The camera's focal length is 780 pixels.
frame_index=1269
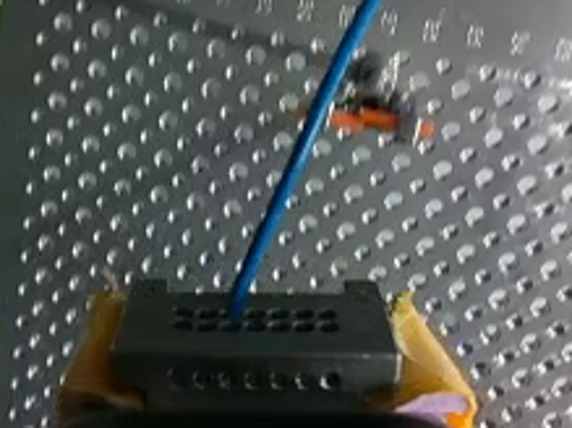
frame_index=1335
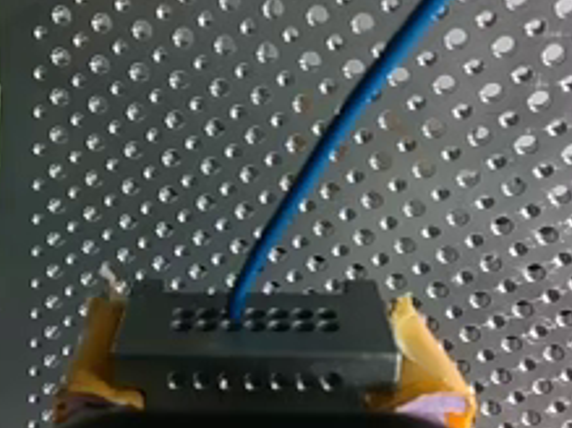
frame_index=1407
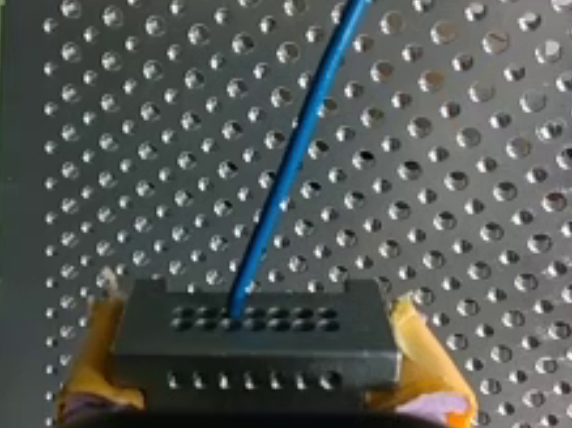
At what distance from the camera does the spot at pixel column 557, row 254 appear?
34.6 centimetres.
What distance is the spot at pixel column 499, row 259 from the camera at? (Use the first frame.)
39.6 centimetres.
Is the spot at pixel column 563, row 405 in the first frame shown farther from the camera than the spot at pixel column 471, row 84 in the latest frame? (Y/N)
Y.
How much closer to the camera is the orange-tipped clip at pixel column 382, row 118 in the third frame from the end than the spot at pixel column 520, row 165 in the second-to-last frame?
13.2 centimetres.
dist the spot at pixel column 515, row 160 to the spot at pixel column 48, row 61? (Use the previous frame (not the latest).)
22.4 centimetres.
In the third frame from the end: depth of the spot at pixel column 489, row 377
41.2 centimetres.
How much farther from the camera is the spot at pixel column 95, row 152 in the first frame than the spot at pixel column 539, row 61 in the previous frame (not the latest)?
7.0 centimetres.
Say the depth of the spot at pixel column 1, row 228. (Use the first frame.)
42.7 centimetres.
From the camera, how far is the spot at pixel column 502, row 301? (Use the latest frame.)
36.2 centimetres.
